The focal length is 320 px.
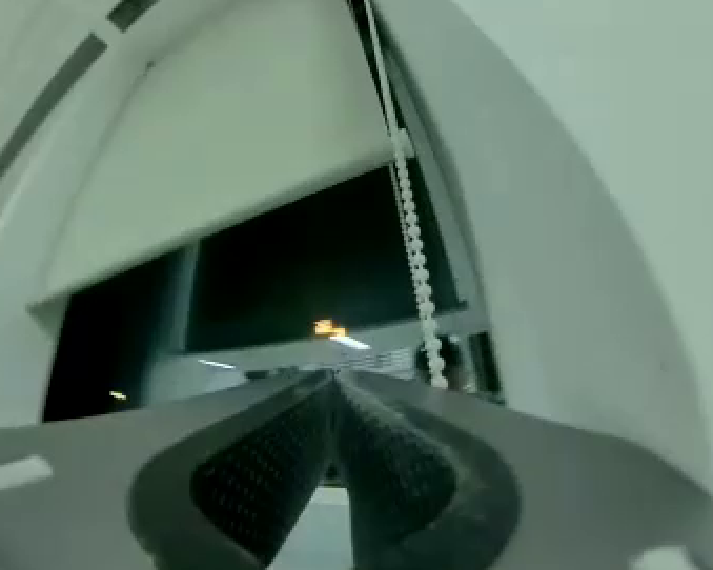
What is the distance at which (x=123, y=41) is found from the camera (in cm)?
69.6

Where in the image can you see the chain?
(411, 226)

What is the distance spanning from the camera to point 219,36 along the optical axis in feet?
1.77

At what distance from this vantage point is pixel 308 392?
98mm

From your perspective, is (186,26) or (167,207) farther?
(186,26)

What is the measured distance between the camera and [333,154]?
10.51 inches

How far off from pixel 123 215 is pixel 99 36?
969mm

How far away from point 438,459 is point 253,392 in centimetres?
5.2

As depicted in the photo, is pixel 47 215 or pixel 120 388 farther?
pixel 120 388

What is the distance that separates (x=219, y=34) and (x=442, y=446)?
841 millimetres

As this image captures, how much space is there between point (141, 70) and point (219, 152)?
0.85 metres

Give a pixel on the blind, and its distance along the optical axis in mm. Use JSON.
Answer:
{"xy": [238, 152], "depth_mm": 329}

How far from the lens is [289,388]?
9.4cm

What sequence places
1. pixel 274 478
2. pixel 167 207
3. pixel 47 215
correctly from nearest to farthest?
1. pixel 274 478
2. pixel 167 207
3. pixel 47 215

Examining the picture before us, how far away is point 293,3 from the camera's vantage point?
0.45 meters

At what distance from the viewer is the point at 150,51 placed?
2.417 feet

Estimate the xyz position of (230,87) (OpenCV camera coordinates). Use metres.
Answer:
(-0.197, -0.301, 0.405)

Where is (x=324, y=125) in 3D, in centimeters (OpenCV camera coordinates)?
(-3.1, -15.8, 28.6)

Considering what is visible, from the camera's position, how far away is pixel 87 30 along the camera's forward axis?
65.2 centimetres
